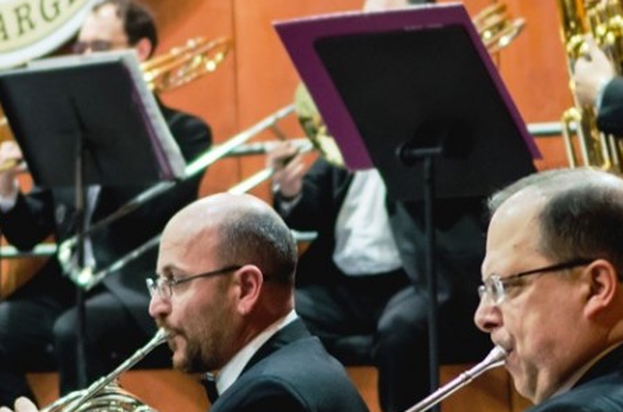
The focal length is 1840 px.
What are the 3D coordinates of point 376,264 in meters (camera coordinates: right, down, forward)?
(0.18, 0.17, 5.20)

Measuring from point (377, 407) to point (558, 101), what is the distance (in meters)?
1.24

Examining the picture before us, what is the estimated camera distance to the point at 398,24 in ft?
13.3

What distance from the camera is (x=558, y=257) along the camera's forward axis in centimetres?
237

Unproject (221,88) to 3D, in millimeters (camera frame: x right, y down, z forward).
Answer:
(-316, -410, 6460)

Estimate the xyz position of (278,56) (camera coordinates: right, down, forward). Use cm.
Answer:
(-11, -51, 635)

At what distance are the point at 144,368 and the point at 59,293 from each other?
19.4 inches

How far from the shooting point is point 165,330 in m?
3.15

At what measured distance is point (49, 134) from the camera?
201 inches

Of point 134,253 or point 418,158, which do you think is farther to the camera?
point 134,253

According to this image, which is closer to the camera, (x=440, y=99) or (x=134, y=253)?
(x=440, y=99)

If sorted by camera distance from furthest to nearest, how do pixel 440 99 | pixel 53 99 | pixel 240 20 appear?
1. pixel 240 20
2. pixel 53 99
3. pixel 440 99

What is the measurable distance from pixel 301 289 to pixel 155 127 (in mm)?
694

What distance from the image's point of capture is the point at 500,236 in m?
2.42

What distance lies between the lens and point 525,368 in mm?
2413

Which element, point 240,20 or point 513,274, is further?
point 240,20

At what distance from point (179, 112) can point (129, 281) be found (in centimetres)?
63

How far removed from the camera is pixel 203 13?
649 centimetres

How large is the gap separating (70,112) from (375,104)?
110cm

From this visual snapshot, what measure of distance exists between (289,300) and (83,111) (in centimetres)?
196

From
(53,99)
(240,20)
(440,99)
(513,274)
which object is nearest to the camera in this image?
(513,274)

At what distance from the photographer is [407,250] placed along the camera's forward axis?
4.89 meters

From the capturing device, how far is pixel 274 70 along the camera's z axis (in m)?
6.35
